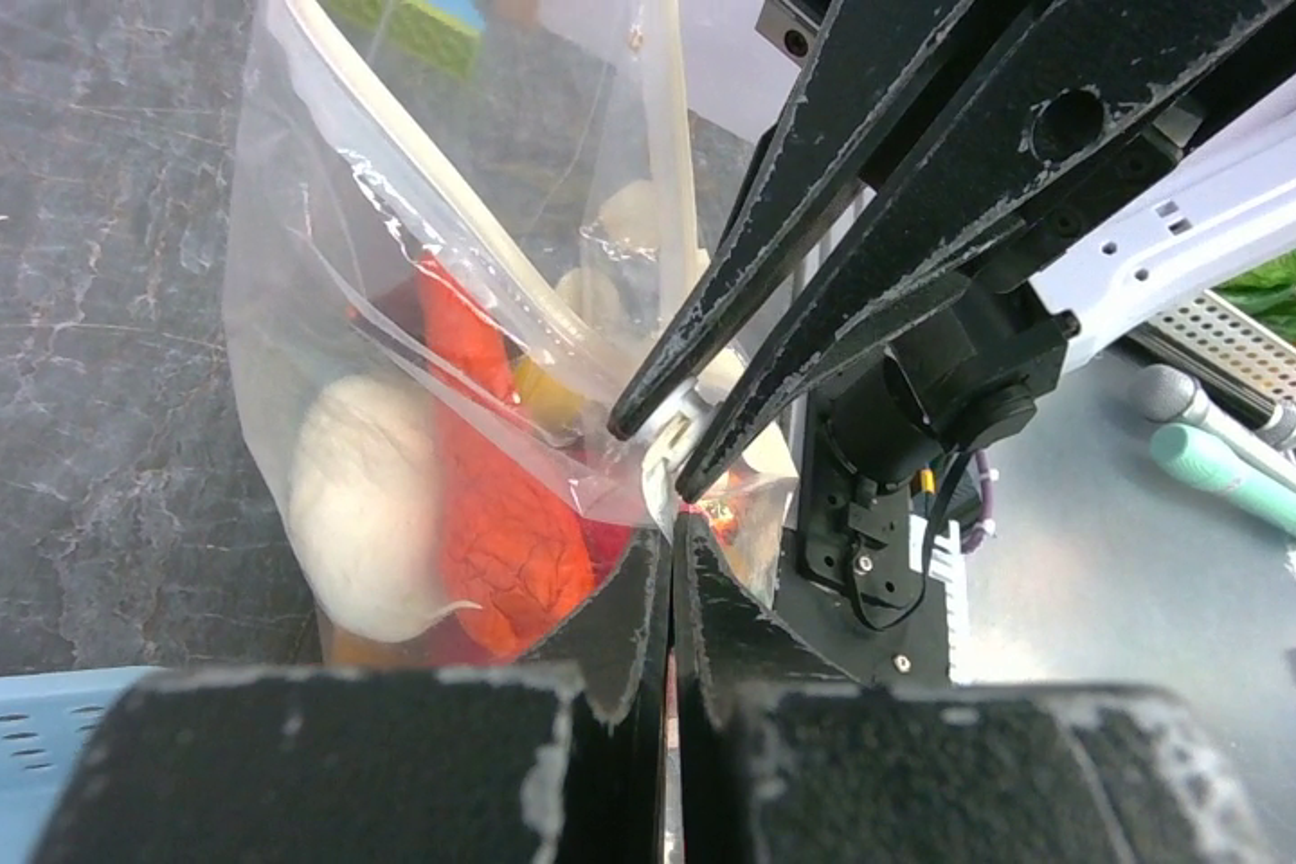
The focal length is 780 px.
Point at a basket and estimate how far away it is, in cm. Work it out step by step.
Position in the image: (1205, 324)
Opposite edges: (1251, 392), (1279, 339)
Span in the image = √((1279 - 1251)² + (392 - 339)²) = 60 px
True span ≈ 5.5 cm
Depth = focal length · true span / span in the image = 780 · 5.5 / 60 = 71.5 cm
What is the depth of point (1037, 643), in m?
0.466
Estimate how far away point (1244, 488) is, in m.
0.632
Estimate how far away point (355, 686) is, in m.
0.034
